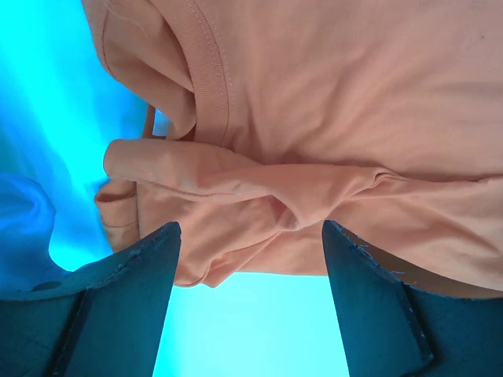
Q: Is an orange t-shirt visible? Reply YES or NO.
A: YES
